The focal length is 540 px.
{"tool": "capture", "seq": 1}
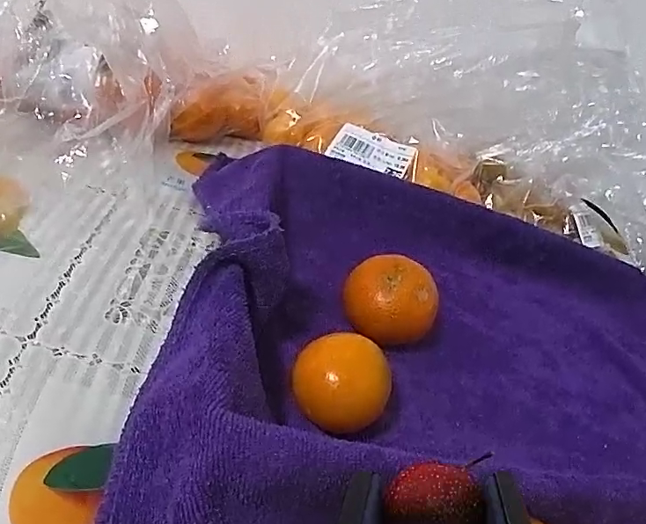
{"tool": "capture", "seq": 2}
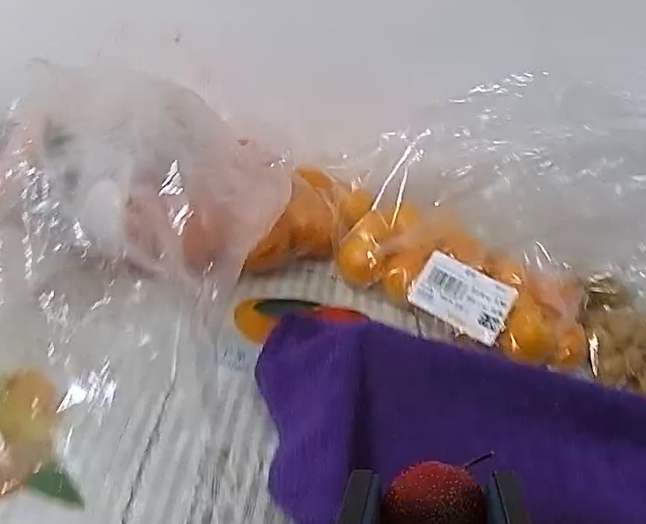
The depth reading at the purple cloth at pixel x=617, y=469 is 9.7 in.
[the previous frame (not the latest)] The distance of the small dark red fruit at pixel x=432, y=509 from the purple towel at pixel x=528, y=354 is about 7.0 in.
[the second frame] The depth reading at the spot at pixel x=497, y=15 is 13.1 in.
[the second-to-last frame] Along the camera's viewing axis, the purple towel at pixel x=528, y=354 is 10.3 in out.
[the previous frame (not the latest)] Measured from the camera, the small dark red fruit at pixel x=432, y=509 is 4.1 in away.
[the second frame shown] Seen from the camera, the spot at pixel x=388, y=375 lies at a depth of 9.6 in.
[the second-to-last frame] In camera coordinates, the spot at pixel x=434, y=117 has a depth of 15.9 in.
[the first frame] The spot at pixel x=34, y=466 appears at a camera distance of 5.5 in.
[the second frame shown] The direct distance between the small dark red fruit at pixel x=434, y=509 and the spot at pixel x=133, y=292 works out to 7.2 in.
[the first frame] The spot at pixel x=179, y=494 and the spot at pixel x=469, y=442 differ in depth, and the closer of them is the spot at pixel x=179, y=494.
